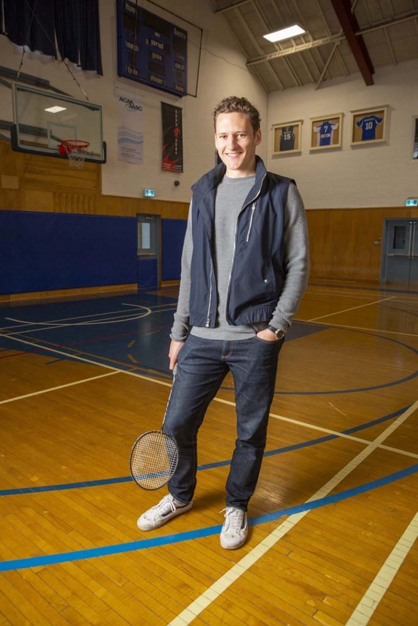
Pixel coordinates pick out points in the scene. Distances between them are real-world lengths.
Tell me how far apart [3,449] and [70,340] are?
3.45 meters

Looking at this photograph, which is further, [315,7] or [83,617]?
[315,7]

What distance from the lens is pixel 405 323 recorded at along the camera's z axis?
27.1 ft

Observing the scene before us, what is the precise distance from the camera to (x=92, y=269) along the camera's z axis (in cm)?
1223

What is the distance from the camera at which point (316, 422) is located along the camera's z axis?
374cm

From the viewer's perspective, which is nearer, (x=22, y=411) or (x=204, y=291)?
(x=204, y=291)

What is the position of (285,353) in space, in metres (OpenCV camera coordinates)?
(1.00, 0.53, 6.05)

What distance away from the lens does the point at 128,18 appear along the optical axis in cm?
1195

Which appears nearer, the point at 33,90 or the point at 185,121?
the point at 33,90

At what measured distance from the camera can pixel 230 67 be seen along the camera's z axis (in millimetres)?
15602

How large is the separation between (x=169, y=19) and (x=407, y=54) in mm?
7328

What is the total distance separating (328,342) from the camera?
6707mm

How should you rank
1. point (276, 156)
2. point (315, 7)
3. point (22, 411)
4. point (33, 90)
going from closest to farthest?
point (22, 411)
point (33, 90)
point (315, 7)
point (276, 156)

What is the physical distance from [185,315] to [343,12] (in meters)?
14.2

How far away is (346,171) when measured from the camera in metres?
15.8

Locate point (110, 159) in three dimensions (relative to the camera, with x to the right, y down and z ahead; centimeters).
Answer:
(-262, -410, 1226)

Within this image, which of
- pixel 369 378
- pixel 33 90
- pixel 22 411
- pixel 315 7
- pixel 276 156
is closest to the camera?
pixel 22 411

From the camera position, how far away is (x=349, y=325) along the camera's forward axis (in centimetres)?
800

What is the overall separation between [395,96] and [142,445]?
1578cm

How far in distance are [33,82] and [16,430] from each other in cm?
943

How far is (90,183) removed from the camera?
1185 cm

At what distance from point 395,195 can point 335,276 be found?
3344 millimetres

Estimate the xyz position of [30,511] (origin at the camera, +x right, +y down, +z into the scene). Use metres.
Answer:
(-0.95, 1.06, 2.45)
